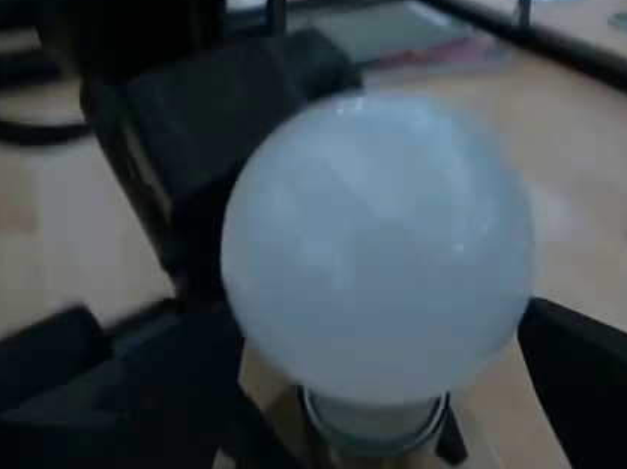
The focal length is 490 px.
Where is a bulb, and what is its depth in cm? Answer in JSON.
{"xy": [377, 237], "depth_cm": 8.1}
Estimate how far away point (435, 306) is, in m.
0.082
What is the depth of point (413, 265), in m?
0.081
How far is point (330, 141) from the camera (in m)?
0.088
